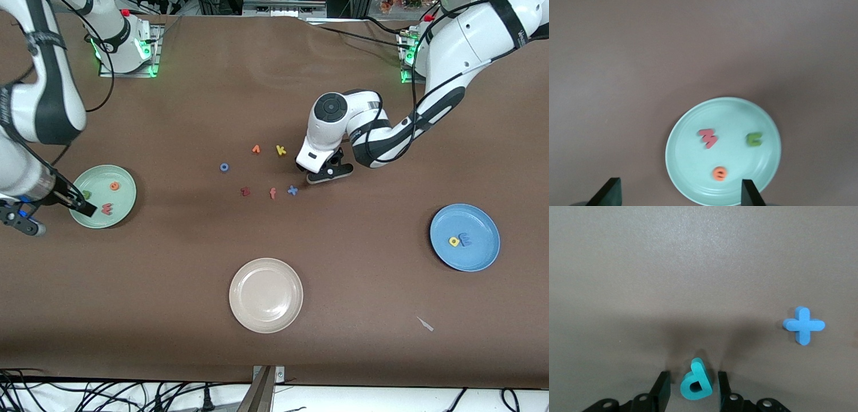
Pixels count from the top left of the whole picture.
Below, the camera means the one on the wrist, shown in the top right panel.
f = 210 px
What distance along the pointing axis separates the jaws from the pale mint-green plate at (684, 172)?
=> 19.5 cm
